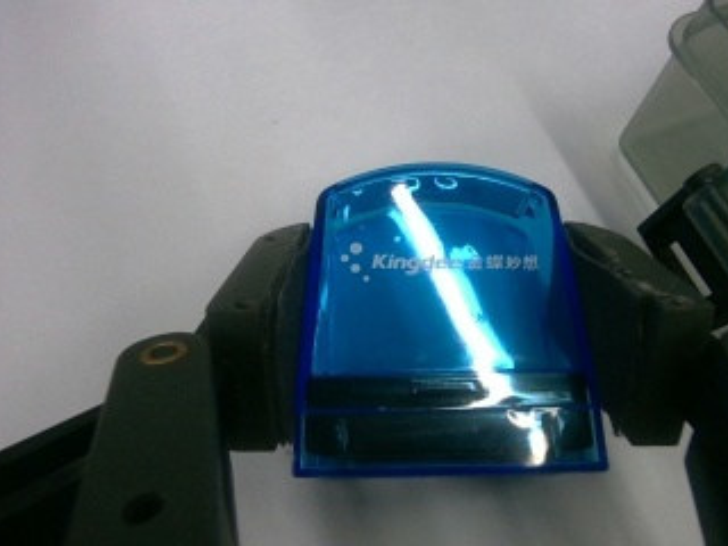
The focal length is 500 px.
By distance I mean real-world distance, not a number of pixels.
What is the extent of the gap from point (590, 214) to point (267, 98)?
86 millimetres

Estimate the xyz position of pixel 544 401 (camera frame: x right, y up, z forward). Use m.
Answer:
(0.028, -0.020, 0.074)

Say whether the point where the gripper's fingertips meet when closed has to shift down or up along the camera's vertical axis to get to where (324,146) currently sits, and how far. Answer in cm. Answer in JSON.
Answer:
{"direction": "up", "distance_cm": 3.8}

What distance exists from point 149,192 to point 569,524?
0.377ft

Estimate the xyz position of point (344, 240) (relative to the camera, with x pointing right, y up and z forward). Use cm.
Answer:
(-0.3, 0.6, 8.7)

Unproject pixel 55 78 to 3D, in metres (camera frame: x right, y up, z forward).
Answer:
(-0.081, 0.052, 0.136)

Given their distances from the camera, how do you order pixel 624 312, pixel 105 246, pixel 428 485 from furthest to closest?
1. pixel 105 246
2. pixel 428 485
3. pixel 624 312

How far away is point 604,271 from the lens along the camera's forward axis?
0.077m

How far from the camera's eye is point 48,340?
108 mm

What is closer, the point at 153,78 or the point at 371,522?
the point at 371,522

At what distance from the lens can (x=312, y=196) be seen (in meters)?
0.118

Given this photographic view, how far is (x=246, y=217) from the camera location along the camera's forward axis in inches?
4.59

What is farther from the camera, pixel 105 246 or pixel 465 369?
pixel 105 246

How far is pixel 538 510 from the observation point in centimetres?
9.0

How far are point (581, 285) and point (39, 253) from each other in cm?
11.5

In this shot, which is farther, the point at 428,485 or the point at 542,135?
the point at 542,135

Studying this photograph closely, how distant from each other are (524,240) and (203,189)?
7.6 centimetres

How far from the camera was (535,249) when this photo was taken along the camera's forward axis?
8.4 centimetres

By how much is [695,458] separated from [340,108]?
106mm

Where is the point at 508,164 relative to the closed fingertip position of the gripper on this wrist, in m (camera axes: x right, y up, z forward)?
(0.018, 0.033, 0.007)

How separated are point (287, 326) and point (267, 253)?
0.014 metres

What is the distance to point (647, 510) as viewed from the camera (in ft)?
0.289

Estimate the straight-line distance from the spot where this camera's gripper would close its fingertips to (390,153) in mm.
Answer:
39

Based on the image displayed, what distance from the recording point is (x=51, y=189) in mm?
123

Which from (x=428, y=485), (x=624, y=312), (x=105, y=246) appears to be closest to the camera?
(x=624, y=312)

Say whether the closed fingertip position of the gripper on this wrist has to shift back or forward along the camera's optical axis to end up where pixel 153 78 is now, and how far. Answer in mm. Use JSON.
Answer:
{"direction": "forward", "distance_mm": 23}

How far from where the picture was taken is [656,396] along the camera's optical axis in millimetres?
70
